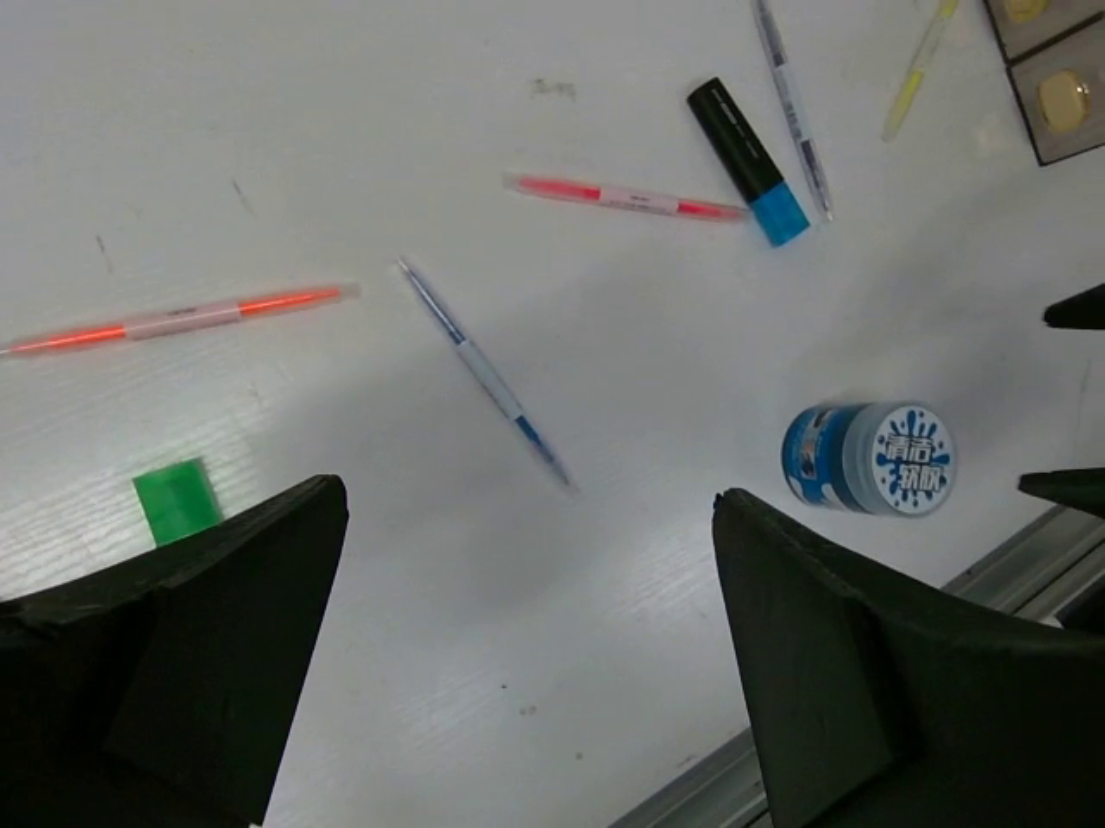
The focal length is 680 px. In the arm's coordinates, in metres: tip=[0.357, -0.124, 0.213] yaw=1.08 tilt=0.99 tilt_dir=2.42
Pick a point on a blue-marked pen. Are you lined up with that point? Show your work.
Blue-marked pen: at (473, 357)
Going straight down, the gripper lands at: (411, 478)
Offset right in the picture ≈ 0.029 m
Offset up in the picture ≈ 0.062 m
Picture right, in the arm's axes = (cos(yaw), sin(yaw)) = (cos(1.08), sin(1.08)) = (0.471, 0.882)
Picture up, in the arm's axes = (-sin(yaw), cos(yaw)) = (-0.882, 0.471)
Move = offset right · picture right + offset up · picture up = 0.029 · (0.471, 0.882) + 0.062 · (-0.882, 0.471) = (-0.041, 0.055) m
New position = tip + move = (0.357, -0.124) + (-0.041, 0.055) = (0.316, -0.069) m
Distance to move = √((-0.041)² + 0.055²) = 0.069 m
Lined up (within 0.02 m)? 0.069 ≥ 0.02, so no
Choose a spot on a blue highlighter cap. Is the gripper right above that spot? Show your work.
Blue highlighter cap: at (781, 214)
Going straight down, the gripper lands at: (411, 478)
Offset right in the picture ≈ 0.212 m
Offset up in the picture ≈ 0.157 m
Picture right, in the arm's axes = (cos(yaw), sin(yaw)) = (cos(1.08), sin(1.08)) = (0.471, 0.882)
Picture up, in the arm's axes = (-sin(yaw), cos(yaw)) = (-0.882, 0.471)
Move = offset right · picture right + offset up · picture up = 0.212 · (0.471, 0.882) + 0.157 · (-0.882, 0.471) = (-0.039, 0.261) m
New position = tip + move = (0.357, -0.124) + (-0.039, 0.261) = (0.318, 0.137) m
Distance to move = √((-0.039)² + 0.261²) = 0.264 m
Lined up (within 0.02 m)? 0.264 ≥ 0.02, so no
